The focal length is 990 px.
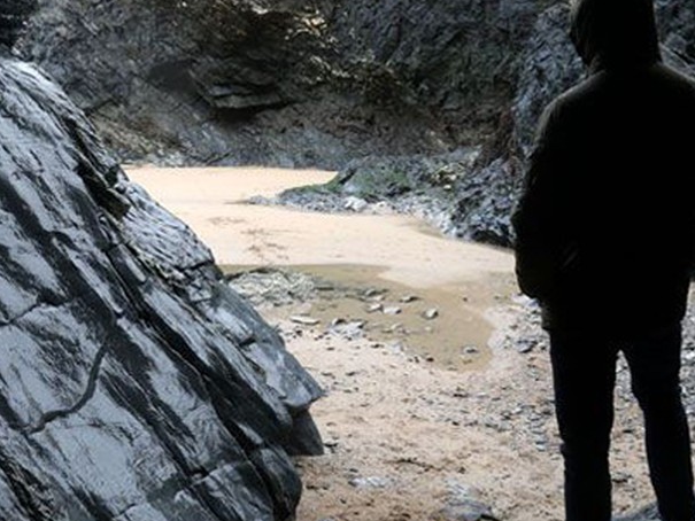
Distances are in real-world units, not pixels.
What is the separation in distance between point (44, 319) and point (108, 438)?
1.51 feet

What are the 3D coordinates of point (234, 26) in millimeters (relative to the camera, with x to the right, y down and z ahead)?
(-2299, -4775, 20198)

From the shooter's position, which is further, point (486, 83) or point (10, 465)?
point (486, 83)

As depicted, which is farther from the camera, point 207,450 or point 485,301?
point 485,301

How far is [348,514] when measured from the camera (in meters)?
3.74

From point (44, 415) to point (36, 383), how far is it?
117 millimetres

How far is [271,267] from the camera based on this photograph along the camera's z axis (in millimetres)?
8315

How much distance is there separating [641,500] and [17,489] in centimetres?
235

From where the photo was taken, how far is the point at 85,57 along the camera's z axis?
20416 mm

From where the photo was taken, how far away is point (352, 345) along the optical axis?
6217 mm

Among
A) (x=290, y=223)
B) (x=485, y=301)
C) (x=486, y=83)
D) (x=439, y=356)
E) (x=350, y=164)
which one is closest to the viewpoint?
(x=439, y=356)

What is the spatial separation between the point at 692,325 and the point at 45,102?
426cm

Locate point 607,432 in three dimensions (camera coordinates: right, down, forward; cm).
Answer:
(60, 40, 233)

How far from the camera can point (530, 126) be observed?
35.7ft

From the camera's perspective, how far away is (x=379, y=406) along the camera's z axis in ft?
16.9

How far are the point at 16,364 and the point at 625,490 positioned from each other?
241cm

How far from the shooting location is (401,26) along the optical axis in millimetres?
20433

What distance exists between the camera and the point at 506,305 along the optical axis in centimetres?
718

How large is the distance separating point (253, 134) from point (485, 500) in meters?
16.3

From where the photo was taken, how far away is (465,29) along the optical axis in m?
20.1

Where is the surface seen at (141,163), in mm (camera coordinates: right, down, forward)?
(-3881, -1833, 18591)

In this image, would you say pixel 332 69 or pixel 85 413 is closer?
pixel 85 413

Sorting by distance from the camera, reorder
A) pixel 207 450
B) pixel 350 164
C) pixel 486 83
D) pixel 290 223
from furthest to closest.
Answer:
1. pixel 486 83
2. pixel 350 164
3. pixel 290 223
4. pixel 207 450
